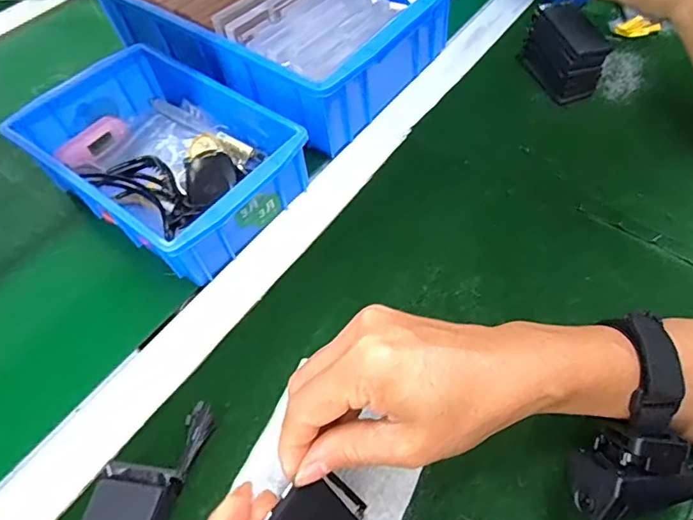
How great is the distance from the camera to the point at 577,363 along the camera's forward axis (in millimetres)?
230

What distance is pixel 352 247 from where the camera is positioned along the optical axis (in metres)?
0.40

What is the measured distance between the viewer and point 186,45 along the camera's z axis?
466 mm

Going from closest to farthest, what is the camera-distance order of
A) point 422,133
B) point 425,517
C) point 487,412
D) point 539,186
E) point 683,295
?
point 487,412 < point 425,517 < point 683,295 < point 539,186 < point 422,133

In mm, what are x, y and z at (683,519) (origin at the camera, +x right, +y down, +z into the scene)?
(188, 145, 267)

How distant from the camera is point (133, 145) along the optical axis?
461 mm

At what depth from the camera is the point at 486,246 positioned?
385 millimetres

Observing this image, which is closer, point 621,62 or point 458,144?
point 458,144

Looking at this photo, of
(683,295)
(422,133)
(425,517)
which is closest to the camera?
(425,517)

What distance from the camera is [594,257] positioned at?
1.208ft

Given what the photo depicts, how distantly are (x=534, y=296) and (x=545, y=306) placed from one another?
1.1 centimetres

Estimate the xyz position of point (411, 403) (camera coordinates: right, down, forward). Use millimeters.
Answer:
(28, 59, 210)

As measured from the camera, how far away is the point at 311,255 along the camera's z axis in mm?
396

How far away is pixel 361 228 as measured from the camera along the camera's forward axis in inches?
16.11

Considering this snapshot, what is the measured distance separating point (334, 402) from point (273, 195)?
22.0 cm

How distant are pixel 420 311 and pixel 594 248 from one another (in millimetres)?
146

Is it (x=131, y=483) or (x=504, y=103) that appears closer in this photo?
(x=131, y=483)

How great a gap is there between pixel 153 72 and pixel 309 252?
0.750 feet

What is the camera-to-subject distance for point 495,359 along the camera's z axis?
22.3 centimetres

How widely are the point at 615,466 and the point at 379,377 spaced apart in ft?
0.43

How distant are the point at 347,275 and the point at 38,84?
400 millimetres

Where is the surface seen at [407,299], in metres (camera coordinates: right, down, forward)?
(0.045, 0.029, 0.368)

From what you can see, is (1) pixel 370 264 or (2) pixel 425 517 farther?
(1) pixel 370 264
